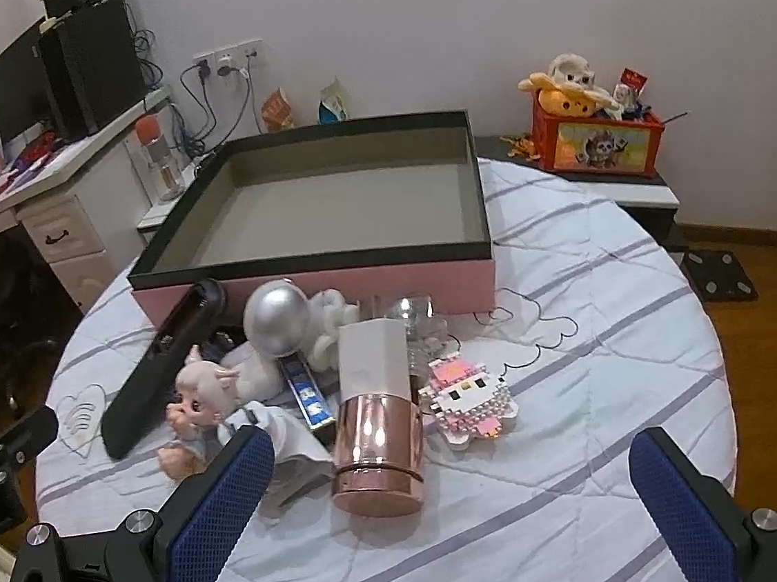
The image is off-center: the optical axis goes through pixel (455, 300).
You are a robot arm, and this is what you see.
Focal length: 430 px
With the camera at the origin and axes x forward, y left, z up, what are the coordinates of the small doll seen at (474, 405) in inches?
8.6, -0.5, -1.9

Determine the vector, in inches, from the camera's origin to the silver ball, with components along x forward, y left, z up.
9.4, 4.0, 0.0

